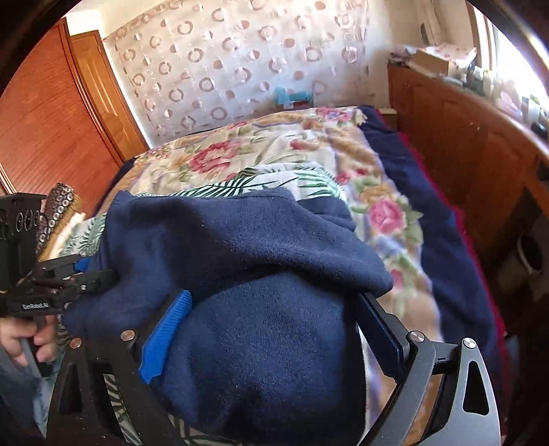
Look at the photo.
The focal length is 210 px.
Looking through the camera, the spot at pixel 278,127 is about 37.5 inches away.
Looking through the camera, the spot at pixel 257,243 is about 4.7 inches away.
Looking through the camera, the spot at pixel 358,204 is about 21.3 inches away.
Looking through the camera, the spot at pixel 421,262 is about 15.3 inches away.
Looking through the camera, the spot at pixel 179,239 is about 5.5 inches away.
